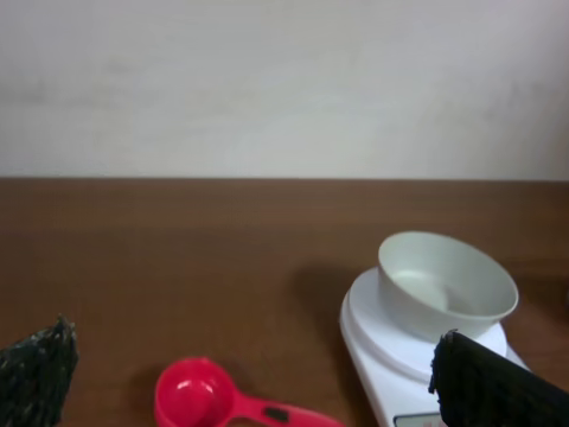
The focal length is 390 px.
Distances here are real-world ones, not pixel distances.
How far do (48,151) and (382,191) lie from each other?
55.3 cm

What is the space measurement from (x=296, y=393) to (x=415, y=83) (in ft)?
1.78

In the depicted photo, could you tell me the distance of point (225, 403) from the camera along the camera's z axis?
11.23 inches

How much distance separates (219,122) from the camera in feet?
2.00

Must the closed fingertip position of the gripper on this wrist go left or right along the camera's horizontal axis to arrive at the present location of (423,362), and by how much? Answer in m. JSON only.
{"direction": "right", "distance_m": 0.121}

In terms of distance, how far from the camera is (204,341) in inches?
13.96

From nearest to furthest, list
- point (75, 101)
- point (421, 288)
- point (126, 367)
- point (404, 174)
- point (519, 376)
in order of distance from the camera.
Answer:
point (519, 376)
point (126, 367)
point (421, 288)
point (75, 101)
point (404, 174)

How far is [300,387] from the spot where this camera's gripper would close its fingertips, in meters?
0.26

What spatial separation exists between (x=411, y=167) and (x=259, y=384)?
21.63 inches

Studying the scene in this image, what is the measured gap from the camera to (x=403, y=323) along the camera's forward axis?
0.34 meters

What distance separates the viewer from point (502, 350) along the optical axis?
1.138ft

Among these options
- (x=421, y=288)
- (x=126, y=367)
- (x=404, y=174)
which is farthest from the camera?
(x=404, y=174)

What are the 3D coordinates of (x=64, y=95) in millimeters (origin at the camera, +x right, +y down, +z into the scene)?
(-316, -170, 532)

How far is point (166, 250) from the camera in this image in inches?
18.28

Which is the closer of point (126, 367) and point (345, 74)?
point (126, 367)

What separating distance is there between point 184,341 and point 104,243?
185mm

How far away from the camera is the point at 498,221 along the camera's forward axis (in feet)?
2.14

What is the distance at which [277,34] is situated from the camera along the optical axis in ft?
1.86

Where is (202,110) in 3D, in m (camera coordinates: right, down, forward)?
(-0.129, -0.160, 0.593)

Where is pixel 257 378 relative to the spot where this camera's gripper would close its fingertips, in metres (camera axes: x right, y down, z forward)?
(-0.016, 0.108, 0.233)

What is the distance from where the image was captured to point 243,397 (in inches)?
11.26

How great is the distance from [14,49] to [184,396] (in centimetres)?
49.9

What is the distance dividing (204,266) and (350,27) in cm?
41.8

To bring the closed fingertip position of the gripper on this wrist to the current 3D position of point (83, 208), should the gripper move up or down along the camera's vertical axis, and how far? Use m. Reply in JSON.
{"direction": "up", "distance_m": 0.041}

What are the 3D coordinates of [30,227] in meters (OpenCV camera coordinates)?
(-0.322, 0.017, 0.465)

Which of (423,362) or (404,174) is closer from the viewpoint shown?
(423,362)

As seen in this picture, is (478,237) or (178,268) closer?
(178,268)
